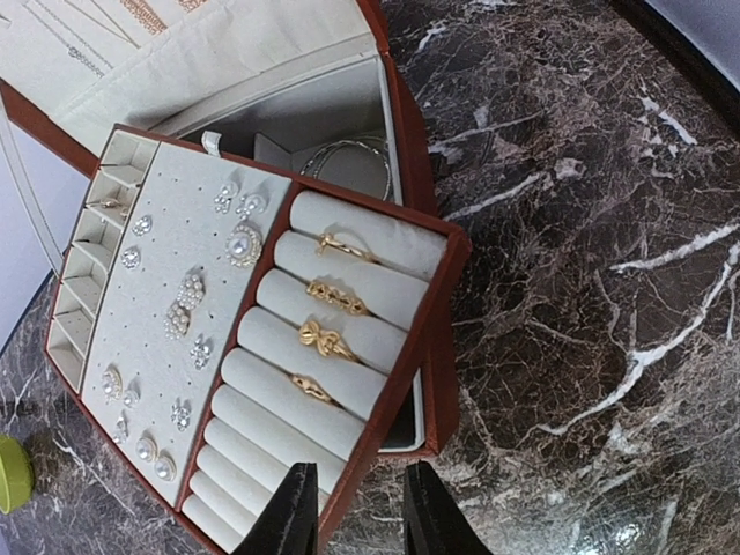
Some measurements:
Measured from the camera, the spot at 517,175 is 191 mm away.
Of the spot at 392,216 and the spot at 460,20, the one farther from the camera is the spot at 460,20.
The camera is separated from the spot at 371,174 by 214 mm.
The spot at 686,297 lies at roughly 149 mm from the camera.
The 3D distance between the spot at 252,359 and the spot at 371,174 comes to 125 mm.
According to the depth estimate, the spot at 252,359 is 133 mm from the camera.
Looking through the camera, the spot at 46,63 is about 160 mm away.
